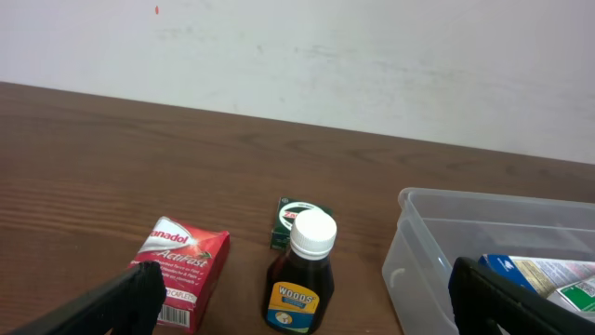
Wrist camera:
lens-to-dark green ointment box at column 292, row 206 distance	34.5 centimeters
